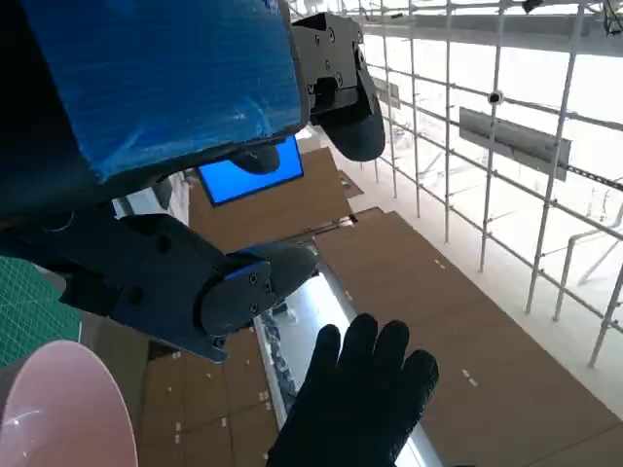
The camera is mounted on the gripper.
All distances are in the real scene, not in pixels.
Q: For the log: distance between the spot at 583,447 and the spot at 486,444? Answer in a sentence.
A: Taking depth into account, the spot at 583,447 and the spot at 486,444 are 0.46 metres apart.
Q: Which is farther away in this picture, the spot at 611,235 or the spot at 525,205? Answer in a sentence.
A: Of the spot at 611,235 and the spot at 525,205, the one farther from the camera is the spot at 525,205.
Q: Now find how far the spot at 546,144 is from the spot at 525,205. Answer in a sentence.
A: In the real scene, the spot at 525,205 and the spot at 546,144 are separated by 0.57 metres, point to point.
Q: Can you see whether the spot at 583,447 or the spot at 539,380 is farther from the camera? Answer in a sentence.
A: In terms of distance to the camera, between the spot at 583,447 and the spot at 539,380 the larger belongs to the spot at 539,380.
